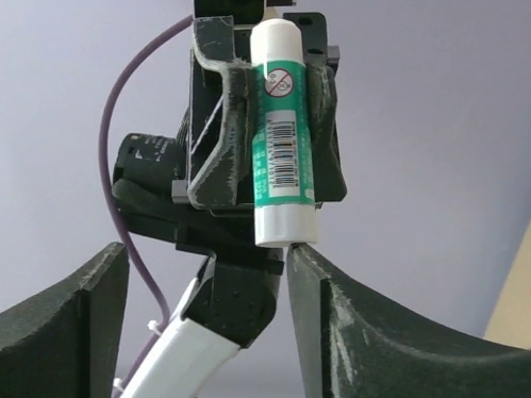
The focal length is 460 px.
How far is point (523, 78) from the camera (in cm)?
64.7
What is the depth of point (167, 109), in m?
0.723
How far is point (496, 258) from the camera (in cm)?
69.4
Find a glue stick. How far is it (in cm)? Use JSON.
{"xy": [281, 145], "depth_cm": 14.2}
